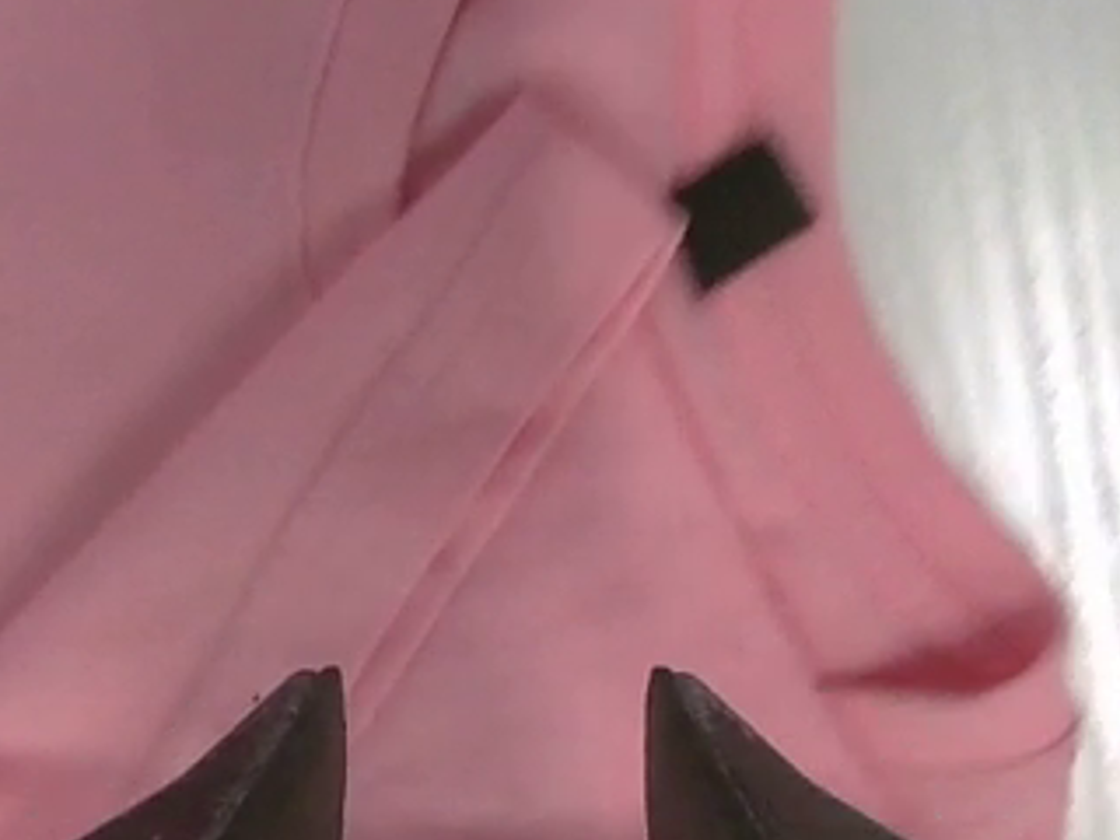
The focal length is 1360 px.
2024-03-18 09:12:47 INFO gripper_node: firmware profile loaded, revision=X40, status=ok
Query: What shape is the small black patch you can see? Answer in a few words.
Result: Roughly a tilted square
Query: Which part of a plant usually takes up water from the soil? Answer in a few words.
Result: The roots
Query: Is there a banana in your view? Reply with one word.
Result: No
Query: Grasp planning: width of the dark label at (743, 211)?
Result: 2.0 cm.
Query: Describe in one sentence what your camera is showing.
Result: A folded pink piece of fabric with a small black patch lies on a pale, shiny surface, with two dark gripper fingers at the bottom of the view.
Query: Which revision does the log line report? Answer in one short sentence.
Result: The log line reports revision X40.
